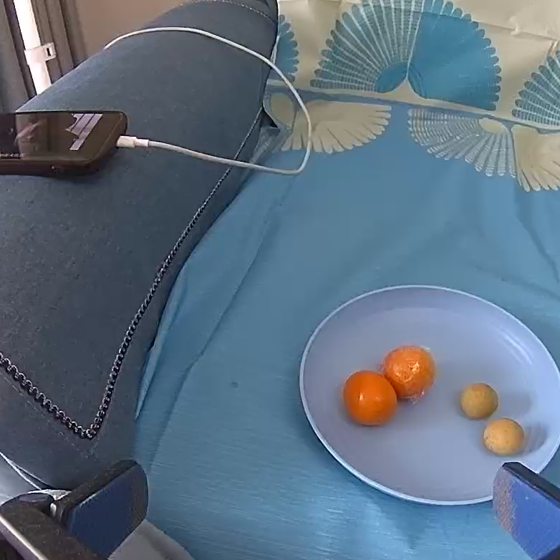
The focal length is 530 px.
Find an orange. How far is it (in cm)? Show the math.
Position in the image: (368, 397)
Edges: (369, 371), (369, 425)
Span in the image = 425 - 371 = 54 px
Physical span ≈ 3.7 cm
Depth = focal length · physical span / span in the image = 530 · 3.7 / 54 = 36.3 cm
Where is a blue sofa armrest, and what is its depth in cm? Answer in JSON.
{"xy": [2, 319], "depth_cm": 26.0}
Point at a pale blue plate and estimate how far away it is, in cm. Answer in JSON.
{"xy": [428, 455], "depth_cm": 35.7}
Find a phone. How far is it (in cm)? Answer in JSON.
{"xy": [34, 141], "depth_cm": 32.6}
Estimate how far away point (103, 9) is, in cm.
84.6
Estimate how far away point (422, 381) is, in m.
0.371
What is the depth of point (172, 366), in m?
0.409
